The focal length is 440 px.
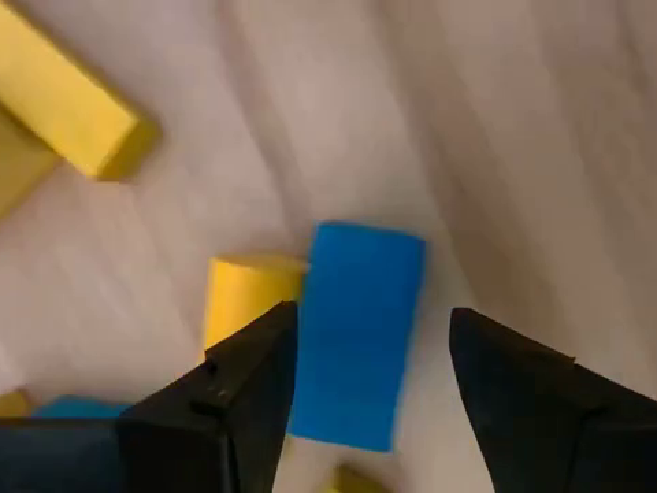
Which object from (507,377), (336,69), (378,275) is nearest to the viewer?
(507,377)

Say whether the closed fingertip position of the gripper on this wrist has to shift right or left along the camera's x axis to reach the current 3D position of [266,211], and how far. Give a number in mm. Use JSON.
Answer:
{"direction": "left", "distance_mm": 34}

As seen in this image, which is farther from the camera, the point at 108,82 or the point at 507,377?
the point at 108,82

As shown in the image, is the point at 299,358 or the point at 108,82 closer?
the point at 299,358

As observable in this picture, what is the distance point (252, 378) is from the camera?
0.068 meters

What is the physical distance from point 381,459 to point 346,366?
0.175ft

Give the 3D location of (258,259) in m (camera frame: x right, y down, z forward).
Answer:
(-0.021, 0.004, 0.135)

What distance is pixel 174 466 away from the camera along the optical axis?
43mm

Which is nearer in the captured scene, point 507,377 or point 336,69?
point 507,377

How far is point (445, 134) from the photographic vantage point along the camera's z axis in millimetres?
138

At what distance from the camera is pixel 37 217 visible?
15.5cm

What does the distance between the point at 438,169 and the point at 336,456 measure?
4.08 inches

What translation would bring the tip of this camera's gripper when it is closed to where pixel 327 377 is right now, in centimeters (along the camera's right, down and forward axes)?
(-1.4, 1.6, 1.2)

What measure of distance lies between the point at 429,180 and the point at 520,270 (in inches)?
1.63

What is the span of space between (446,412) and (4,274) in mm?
162

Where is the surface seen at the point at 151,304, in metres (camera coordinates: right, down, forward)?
(-0.061, 0.020, 0.154)

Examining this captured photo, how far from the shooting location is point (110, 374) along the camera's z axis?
0.159 meters

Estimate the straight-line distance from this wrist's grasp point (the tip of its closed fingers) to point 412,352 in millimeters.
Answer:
43

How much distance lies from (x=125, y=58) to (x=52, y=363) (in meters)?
0.110

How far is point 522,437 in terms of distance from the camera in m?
0.075

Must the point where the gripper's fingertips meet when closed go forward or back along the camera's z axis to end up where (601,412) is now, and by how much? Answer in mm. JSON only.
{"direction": "back", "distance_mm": 52}

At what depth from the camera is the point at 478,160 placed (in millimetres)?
138

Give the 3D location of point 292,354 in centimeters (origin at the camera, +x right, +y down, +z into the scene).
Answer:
(-0.7, 2.2, 9.0)

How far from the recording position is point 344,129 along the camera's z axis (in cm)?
14.1

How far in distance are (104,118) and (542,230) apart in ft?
0.456

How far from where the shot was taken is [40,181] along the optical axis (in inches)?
6.06

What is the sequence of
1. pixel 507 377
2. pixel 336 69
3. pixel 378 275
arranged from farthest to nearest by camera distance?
1. pixel 336 69
2. pixel 378 275
3. pixel 507 377
